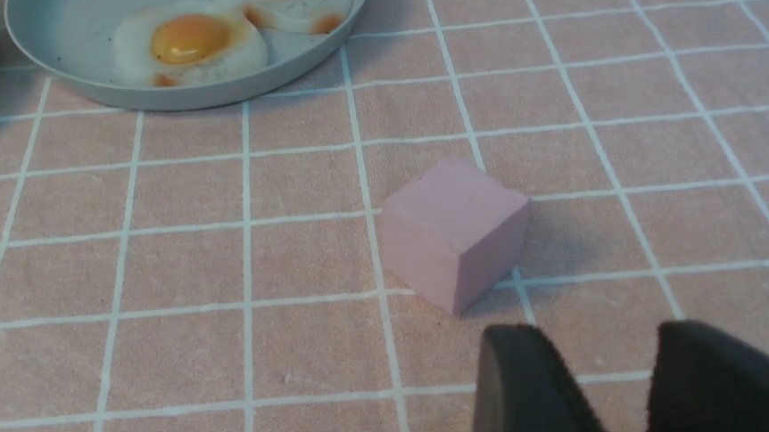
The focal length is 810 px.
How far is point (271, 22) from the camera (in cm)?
40.5
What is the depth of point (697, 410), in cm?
10.0
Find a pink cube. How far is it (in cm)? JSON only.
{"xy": [452, 233], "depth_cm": 25.2}
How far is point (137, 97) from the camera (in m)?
0.356
